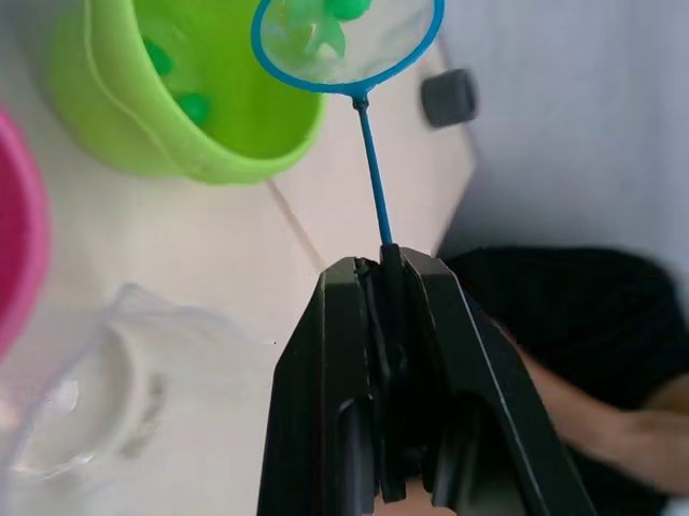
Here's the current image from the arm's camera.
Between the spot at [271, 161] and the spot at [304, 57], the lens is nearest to the spot at [304, 57].
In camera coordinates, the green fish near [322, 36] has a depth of 162 millimetres.
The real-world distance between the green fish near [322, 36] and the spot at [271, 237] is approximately 169 millimetres.
